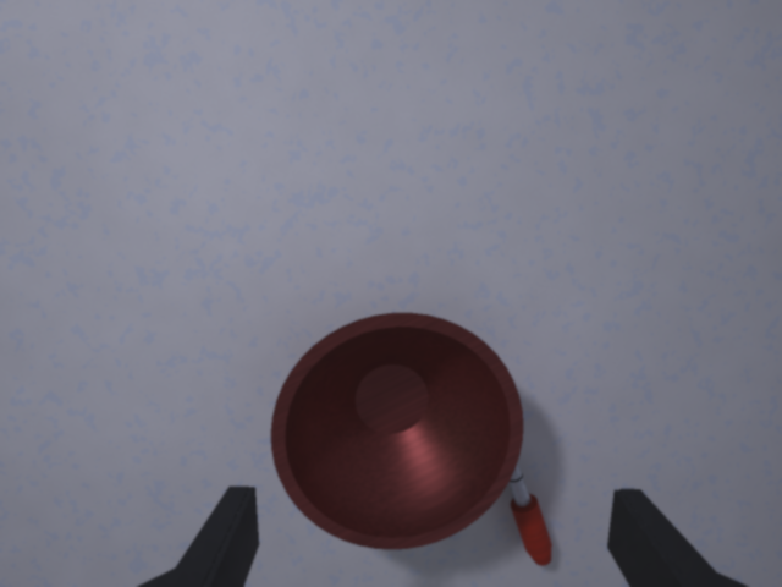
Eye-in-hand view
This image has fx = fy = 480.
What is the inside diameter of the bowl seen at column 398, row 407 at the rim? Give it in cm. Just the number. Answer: 7
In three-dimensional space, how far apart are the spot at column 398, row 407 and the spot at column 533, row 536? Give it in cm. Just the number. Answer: 8
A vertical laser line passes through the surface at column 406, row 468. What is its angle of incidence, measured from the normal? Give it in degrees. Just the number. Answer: 47
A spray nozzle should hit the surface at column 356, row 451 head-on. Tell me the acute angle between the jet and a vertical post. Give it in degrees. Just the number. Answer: 45
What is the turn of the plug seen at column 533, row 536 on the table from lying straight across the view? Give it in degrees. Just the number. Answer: 70
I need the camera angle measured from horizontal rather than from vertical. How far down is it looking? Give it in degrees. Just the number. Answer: 79
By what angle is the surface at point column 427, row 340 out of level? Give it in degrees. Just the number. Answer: 54
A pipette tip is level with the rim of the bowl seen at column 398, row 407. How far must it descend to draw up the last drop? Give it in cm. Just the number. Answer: 3
